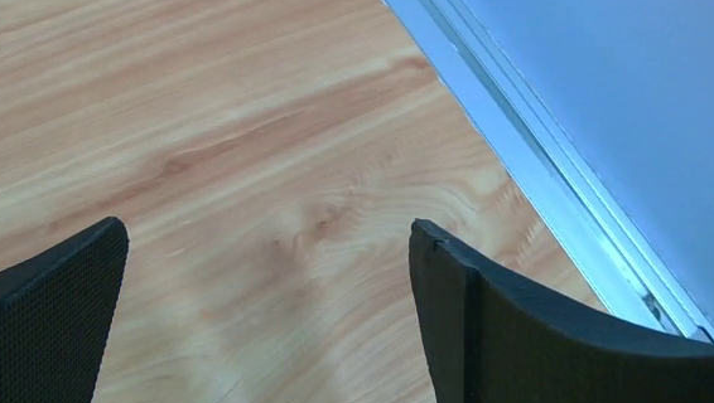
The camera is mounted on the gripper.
Operator: Distance of the spot at (48, 111) from the lens? Report lengths in cm.
Robot: 22.4 centimetres.
Operator: Note to self: check how much farther the spot at (481, 28) is from the camera than the spot at (3, 63). Report lengths in cm.
Robot: 12.3 centimetres.
Operator: Determine the distance from the spot at (3, 63) to the spot at (48, 111). Report lengths in cm.
Robot: 3.3 centimetres.
